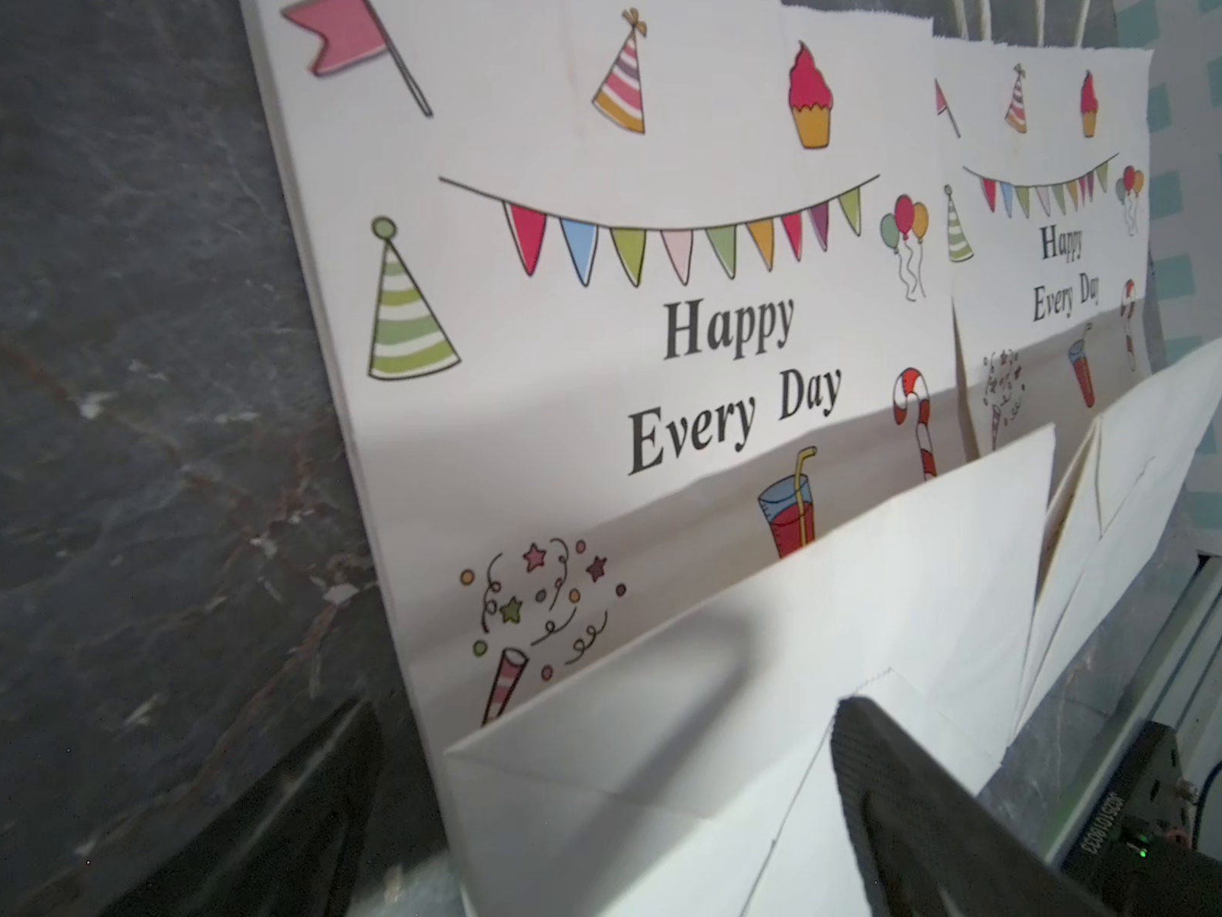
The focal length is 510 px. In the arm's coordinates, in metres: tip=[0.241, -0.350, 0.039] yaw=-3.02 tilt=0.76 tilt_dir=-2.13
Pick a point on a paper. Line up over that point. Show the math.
Paper: at (1040, 112)
Spot straight below the gripper: (543, 693)
Offset right in the picture ≈ 0.230 m
Offset up in the picture ≈ 0.201 m
Picture right, in the arm's axes = (cos(yaw), sin(yaw)) = (cos(-3.02), sin(-3.02)) = (-0.993, -0.121)
Picture up, in the arm's axes = (-sin(yaw), cos(yaw)) = (0.121, -0.993)
Move = offset right × picture right + offset up × picture up = 0.230 × (-0.993, -0.121) + 0.201 × (0.121, -0.993) = (-0.204, -0.227) m
New position = tip + move = (0.241, -0.350) + (-0.204, -0.227) = (0.037, -0.577) m
Distance to move = √((-0.204)² + (-0.227)²) = 0.305 m
Lined up before the move (within 0.02 m)? 0.305 ≥ 0.02, so no
